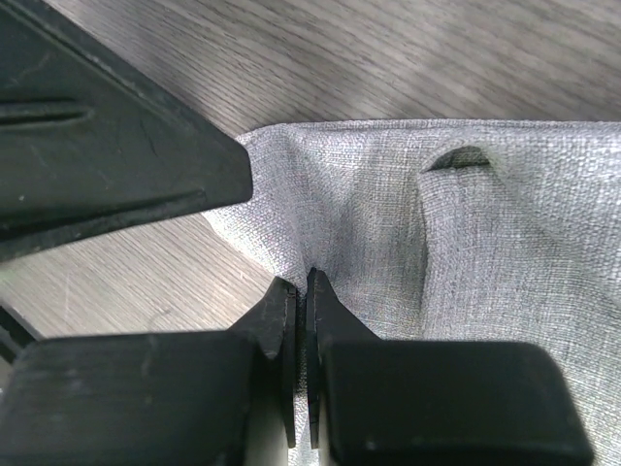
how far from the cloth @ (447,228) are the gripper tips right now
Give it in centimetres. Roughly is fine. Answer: approx. 6 cm
